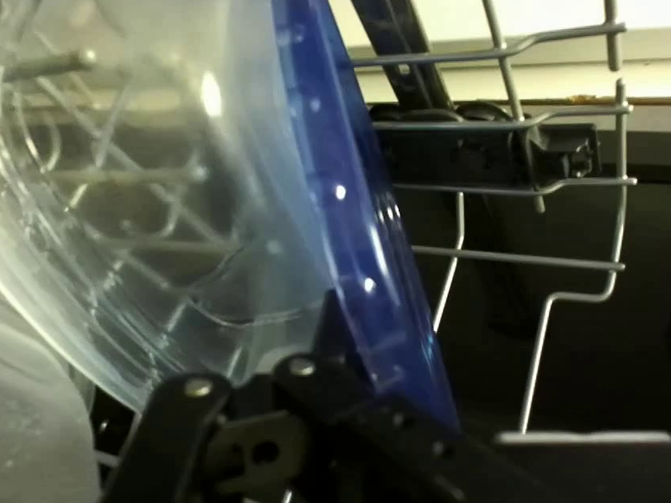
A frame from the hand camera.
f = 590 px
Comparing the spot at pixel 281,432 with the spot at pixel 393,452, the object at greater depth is the spot at pixel 281,432.
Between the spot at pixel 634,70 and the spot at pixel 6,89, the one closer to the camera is the spot at pixel 6,89.
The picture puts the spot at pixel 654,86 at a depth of 28 centimeters.
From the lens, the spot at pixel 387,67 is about 28 centimeters away.
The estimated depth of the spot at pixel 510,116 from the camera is 27 centimeters.
